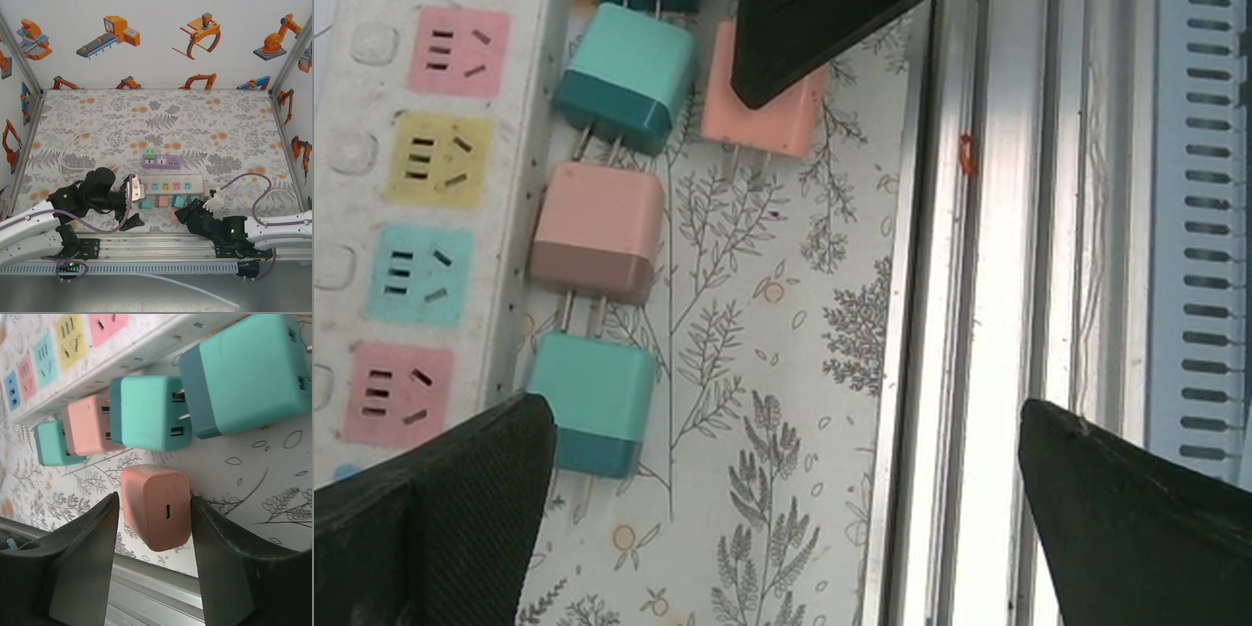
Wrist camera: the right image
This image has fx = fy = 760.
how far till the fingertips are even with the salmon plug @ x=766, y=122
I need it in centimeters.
About 15.4 centimeters.
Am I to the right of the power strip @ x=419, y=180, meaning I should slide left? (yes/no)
yes
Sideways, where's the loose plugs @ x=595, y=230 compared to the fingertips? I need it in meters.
Just about 0.067 meters to the left.
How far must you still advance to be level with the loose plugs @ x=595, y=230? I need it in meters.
Around 0.115 meters forward.
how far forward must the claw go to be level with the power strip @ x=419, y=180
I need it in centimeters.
12.6 centimeters.
